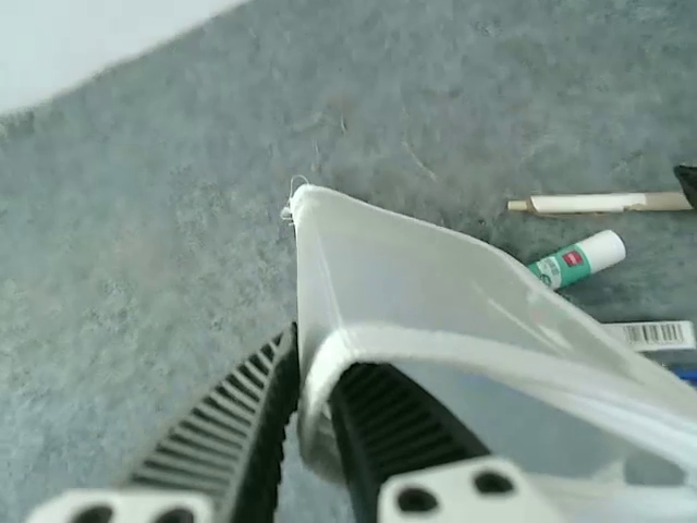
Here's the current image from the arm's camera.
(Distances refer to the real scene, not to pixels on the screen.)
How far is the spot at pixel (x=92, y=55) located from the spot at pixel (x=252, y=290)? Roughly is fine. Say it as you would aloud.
two hundred fifty-eight millimetres

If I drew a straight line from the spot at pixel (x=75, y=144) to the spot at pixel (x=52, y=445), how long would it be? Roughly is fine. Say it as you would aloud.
two hundred thirty-five millimetres

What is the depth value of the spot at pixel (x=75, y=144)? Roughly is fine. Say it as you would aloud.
four hundred eleven millimetres

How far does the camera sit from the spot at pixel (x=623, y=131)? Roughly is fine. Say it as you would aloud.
three hundred twenty-three millimetres

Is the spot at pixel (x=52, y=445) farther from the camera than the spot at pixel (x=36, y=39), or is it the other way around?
the spot at pixel (x=36, y=39)

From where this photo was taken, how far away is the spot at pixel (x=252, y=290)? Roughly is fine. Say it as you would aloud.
three hundred thirty-eight millimetres

